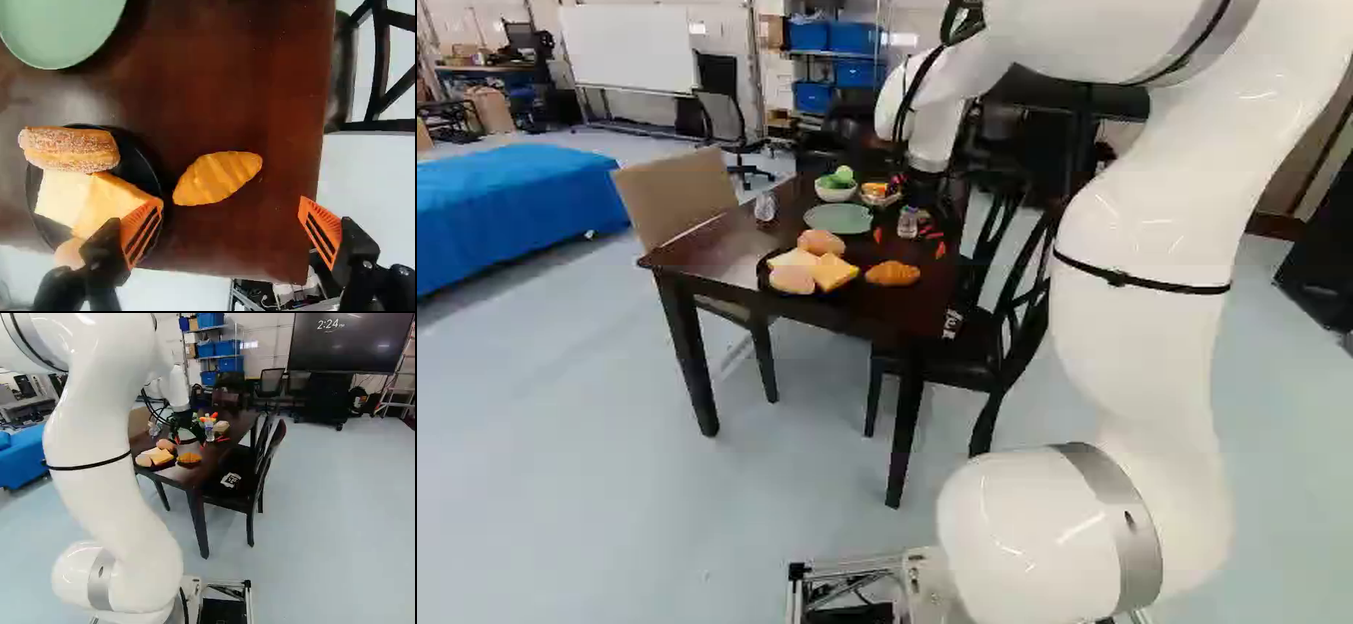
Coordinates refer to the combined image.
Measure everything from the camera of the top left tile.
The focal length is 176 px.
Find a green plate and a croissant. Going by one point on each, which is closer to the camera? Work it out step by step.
Green plate: pixel (60, 18), depth: about 25.6 cm
Croissant: pixel (218, 178), depth: about 23.3 cm
Compare the depths: 23.3 < 25.6
Closer to the camera: croissant
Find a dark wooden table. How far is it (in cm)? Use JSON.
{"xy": [281, 93], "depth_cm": 24.5}
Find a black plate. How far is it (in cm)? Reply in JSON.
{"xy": [136, 164], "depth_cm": 27.8}
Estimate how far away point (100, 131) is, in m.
0.247
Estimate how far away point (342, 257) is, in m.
0.113
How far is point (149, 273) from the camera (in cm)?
111.9
